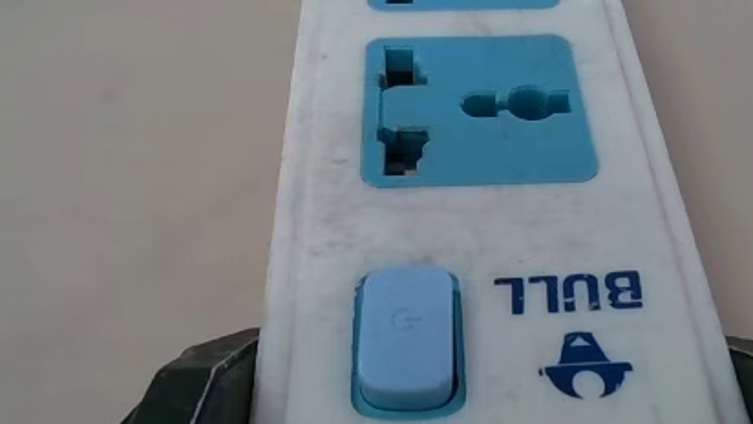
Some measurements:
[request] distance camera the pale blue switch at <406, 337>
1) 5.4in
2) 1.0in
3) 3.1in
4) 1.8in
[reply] 3
